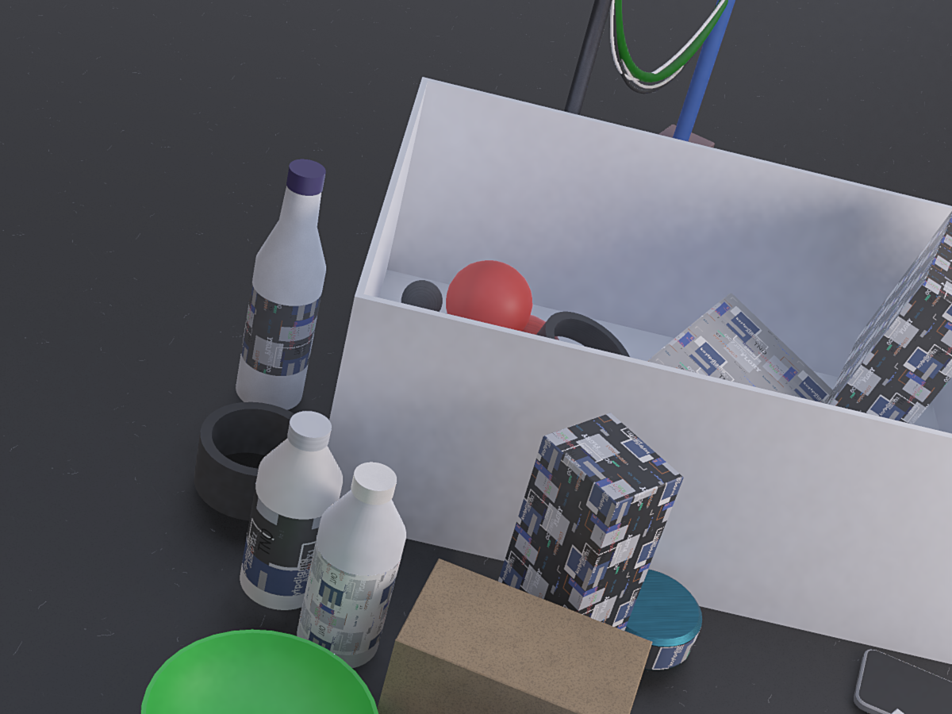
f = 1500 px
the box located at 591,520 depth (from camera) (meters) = 1.0
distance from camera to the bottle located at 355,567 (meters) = 1.0
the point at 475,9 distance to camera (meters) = 2.2
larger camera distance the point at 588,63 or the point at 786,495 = point at 588,63
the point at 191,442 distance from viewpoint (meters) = 1.3
